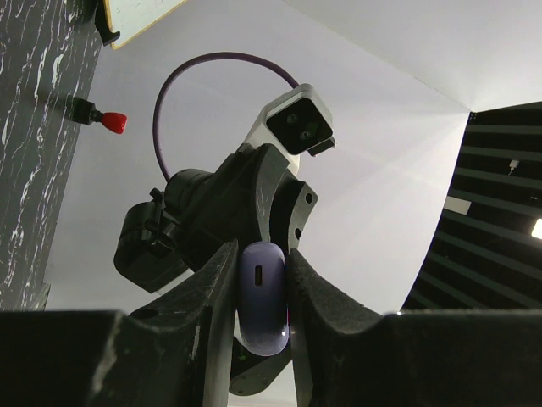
> Quick check: how far is the red-capped marker located at (95,115) from the purple charging case located at (262,297)? I need it in millimeters.
approximately 545mm
> Please tell me the depth of the spot at pixel (367,297) as seen from the camera. I need it in millimeters.
approximately 960mm
> Which lies at the greater depth: the purple charging case located at (262,297) or the red-capped marker located at (95,115)?
the red-capped marker
> Is the gap between the camera and the spot at pixel (482,140) smaller than 900mm? Write 1 for yes and 0 for no.
0
> Looking at this photo, what's the depth of the spot at pixel (493,270)? I need it in millimeters.
approximately 1840mm
> Pick the nearer of the spot at pixel (430,290) and the spot at pixel (51,123).
the spot at pixel (51,123)
> Seen from the camera, which is farther off, the spot at pixel (279,284) or the spot at pixel (38,144)?
the spot at pixel (38,144)
